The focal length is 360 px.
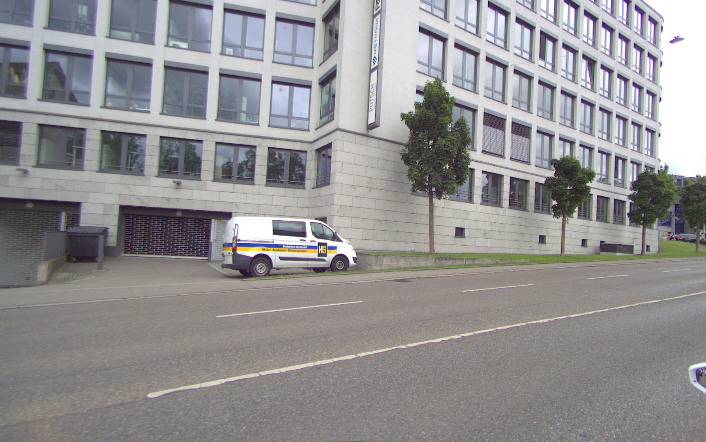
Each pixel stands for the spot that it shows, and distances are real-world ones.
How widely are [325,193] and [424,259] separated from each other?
18.9 ft

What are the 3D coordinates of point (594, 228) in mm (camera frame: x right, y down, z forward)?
(19326, 368, 29281)

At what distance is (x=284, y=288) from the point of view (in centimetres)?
953

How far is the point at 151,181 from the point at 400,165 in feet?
41.8

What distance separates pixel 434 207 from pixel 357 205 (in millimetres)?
5121

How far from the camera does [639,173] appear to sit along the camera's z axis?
92.7ft

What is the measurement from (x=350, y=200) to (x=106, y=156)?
1314 cm

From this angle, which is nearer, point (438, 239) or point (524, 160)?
point (438, 239)

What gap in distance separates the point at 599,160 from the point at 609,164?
93 centimetres

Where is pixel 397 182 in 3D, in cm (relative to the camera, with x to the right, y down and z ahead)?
(223, -211, 1921)

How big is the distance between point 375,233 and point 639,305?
1220cm

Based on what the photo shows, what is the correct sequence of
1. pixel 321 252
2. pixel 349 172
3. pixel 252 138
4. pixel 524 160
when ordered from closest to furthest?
pixel 321 252 < pixel 349 172 < pixel 252 138 < pixel 524 160

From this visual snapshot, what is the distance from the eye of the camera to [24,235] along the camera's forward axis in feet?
65.6

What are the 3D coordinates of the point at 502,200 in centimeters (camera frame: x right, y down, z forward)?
(951, -144, 2353)

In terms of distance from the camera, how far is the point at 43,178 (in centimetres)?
1735

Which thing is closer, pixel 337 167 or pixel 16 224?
pixel 337 167

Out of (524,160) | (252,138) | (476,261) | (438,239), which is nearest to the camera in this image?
(476,261)

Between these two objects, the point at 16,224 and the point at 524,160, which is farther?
the point at 524,160

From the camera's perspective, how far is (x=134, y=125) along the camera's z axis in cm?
1823

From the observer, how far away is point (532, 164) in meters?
25.3

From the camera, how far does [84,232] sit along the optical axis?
1552cm

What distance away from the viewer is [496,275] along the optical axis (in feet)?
40.4

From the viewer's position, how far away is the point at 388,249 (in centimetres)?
1747
